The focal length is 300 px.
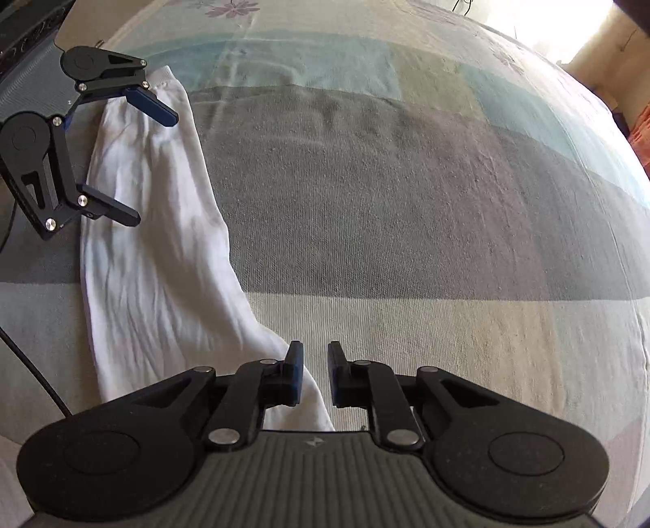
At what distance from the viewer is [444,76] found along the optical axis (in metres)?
0.341

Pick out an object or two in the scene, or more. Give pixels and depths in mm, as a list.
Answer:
- sleeve (154, 264): 198 mm

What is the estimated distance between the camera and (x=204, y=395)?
0.076 m

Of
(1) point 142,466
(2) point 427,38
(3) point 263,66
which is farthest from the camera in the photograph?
(2) point 427,38

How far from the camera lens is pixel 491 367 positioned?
200 mm

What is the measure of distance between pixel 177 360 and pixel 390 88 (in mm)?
362

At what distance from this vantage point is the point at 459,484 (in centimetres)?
4.1

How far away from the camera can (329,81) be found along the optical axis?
0.978ft

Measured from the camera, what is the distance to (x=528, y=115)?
34.7cm

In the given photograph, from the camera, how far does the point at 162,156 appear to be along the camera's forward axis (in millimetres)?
233

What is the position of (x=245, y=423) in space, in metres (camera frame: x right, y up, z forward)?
(-0.015, -0.032, 0.061)

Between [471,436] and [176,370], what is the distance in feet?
0.579

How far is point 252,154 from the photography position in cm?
24.5

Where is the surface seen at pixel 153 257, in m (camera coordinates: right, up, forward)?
(-0.117, 0.016, 0.199)

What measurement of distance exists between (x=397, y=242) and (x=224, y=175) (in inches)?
5.94

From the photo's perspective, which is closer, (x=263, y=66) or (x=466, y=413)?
(x=466, y=413)

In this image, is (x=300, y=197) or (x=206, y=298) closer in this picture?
(x=206, y=298)

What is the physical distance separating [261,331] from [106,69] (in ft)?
0.803
